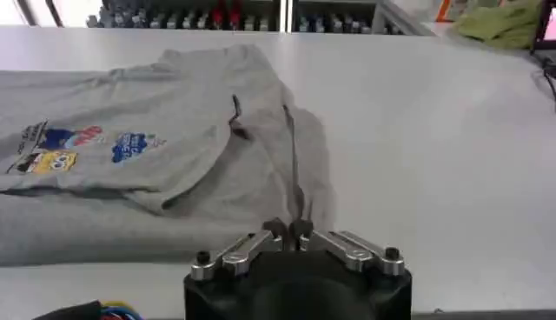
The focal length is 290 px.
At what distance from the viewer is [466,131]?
38.6 centimetres

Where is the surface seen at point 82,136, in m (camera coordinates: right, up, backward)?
(-0.236, 0.034, -0.337)

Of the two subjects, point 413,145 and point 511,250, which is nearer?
point 511,250

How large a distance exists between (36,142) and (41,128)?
0.02m

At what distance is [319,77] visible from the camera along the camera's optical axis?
476mm

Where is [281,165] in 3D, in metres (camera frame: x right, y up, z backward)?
(0.001, 0.000, -0.310)

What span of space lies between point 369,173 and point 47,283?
30.4 cm

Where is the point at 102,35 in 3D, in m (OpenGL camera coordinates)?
(-0.367, 0.268, -0.585)

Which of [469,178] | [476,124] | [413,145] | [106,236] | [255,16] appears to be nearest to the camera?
[106,236]

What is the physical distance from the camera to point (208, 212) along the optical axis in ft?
0.87

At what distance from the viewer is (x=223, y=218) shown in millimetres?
259

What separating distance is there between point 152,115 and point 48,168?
128mm

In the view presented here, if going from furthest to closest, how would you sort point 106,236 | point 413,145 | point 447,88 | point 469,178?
1. point 447,88
2. point 413,145
3. point 469,178
4. point 106,236

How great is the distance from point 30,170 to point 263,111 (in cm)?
26.0

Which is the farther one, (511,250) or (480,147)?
(480,147)

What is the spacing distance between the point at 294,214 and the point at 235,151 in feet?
0.35

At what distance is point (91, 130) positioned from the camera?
1.137ft

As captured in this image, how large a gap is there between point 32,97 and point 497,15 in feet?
2.90

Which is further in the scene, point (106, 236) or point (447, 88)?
point (447, 88)

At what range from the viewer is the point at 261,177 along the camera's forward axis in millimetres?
295

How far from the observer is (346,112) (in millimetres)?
402

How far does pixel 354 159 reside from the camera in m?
0.33

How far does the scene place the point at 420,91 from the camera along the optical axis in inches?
18.28
